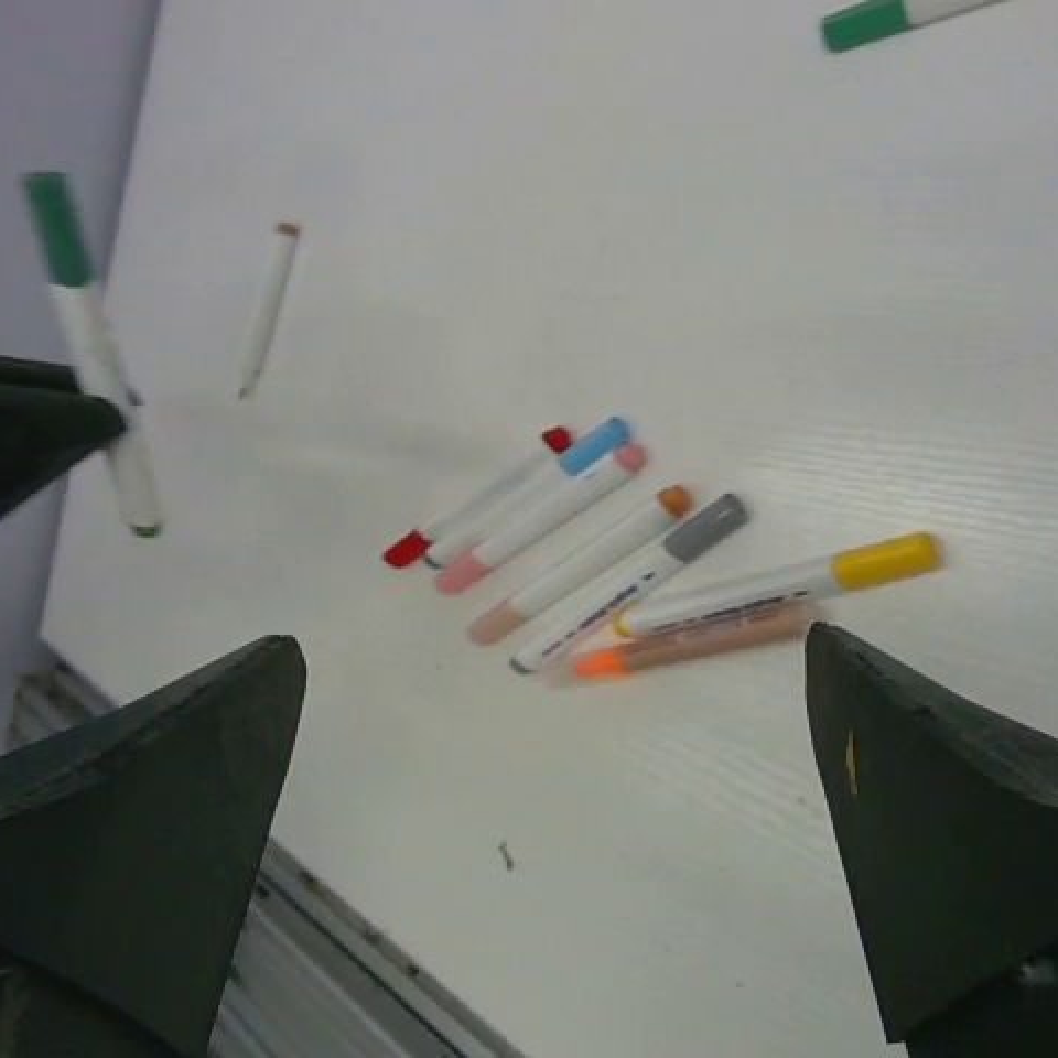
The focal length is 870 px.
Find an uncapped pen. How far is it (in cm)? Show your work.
Location: (267, 309)
Edge pixels: (246, 397), (289, 224)
Span in pixels = √((289 - 246)² + (397 - 224)²) = 178 px
True span ≈ 11.1 cm
Depth = focal length · true span / span in pixels = 870 · 11.1 / 178 = 54.3 cm
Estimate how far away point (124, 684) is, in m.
0.624
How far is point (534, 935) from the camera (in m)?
0.359
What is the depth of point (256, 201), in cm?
56.8
